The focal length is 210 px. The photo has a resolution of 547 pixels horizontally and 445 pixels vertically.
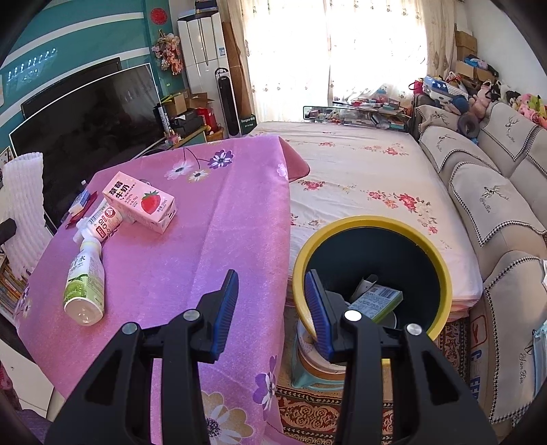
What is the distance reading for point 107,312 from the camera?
192 mm

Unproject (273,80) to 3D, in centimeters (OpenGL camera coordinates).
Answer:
(2.9, 184.9, -225.7)

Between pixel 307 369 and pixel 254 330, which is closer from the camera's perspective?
pixel 254 330

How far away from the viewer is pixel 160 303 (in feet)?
0.66

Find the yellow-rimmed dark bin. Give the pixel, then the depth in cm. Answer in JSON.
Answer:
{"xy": [441, 267], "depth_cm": 22.6}

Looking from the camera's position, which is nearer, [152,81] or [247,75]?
[152,81]

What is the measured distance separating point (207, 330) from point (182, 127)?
6.961ft

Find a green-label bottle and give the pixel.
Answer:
(85, 284)

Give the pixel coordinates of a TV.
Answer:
[85,137]

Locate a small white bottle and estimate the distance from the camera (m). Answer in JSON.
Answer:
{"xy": [108, 219], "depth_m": 0.286}

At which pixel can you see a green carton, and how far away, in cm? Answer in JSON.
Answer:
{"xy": [376, 301], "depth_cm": 33.4}

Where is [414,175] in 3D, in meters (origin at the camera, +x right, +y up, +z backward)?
(1.023, 0.348, -1.220)

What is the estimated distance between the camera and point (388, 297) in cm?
32.4

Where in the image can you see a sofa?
[496, 205]

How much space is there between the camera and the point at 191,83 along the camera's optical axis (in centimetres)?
195.9

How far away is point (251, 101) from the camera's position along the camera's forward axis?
8.013ft

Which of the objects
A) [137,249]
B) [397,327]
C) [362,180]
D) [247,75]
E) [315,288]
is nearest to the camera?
[315,288]

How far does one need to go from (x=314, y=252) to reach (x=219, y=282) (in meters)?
0.15

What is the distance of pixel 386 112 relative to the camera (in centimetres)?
184.6

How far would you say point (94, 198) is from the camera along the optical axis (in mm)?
418

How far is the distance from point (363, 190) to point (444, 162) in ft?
2.32

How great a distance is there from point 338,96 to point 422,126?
1.20m

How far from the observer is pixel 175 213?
30.6 centimetres
